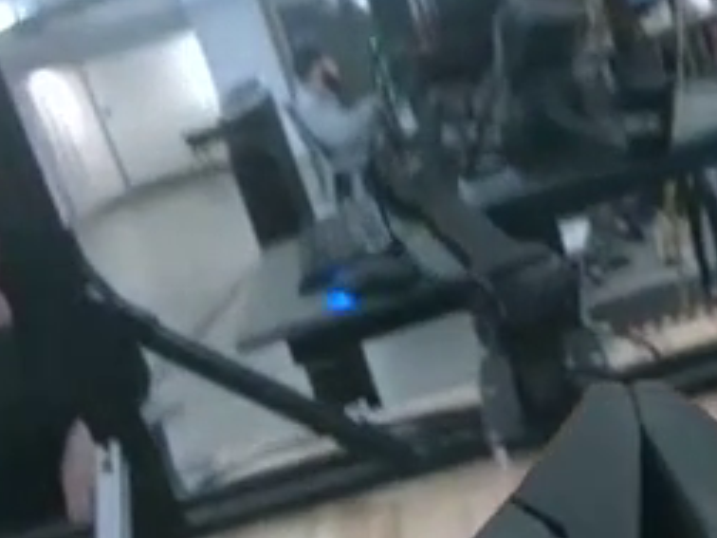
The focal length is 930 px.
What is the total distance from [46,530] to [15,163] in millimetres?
351

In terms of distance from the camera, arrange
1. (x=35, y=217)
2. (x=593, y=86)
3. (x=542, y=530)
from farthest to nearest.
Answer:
(x=35, y=217), (x=593, y=86), (x=542, y=530)

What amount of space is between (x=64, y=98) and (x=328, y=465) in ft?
12.378

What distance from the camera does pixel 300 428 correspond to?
90.4 cm

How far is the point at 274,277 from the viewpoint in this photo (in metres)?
1.423

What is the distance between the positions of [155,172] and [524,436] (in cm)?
366.4

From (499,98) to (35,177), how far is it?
0.383 metres

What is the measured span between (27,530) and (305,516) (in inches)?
11.34

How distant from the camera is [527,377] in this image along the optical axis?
2.574 feet

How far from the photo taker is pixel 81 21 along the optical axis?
4.134 metres

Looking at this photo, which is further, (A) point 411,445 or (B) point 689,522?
(A) point 411,445

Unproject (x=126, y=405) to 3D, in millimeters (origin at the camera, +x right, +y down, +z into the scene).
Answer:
(-189, 115, 824)

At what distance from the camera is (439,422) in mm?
863

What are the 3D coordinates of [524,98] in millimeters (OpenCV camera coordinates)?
(115, -117, 623)

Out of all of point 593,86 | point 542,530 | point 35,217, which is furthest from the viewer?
point 35,217

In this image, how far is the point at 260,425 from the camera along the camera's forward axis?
0.908m

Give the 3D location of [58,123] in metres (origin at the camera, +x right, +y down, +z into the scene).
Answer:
(-1.287, -0.639, 4.354)

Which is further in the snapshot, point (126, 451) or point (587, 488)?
point (126, 451)

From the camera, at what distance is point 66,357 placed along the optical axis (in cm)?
81.3

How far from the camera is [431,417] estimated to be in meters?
0.883

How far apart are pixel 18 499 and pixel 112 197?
3.222 m

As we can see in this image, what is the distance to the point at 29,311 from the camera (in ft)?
2.636
